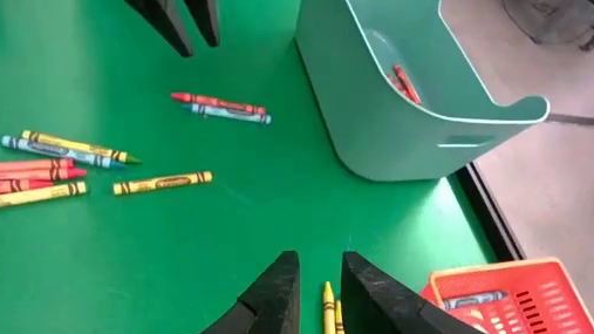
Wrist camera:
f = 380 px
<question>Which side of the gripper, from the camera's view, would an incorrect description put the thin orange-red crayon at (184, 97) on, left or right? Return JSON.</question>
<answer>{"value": "right"}</answer>
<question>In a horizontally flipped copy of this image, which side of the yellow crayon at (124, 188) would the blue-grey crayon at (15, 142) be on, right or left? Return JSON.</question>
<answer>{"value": "right"}</answer>
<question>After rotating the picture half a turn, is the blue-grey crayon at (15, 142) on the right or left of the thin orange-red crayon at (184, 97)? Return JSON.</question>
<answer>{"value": "right"}</answer>
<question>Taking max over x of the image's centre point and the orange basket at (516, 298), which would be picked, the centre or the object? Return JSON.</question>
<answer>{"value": "the object"}</answer>
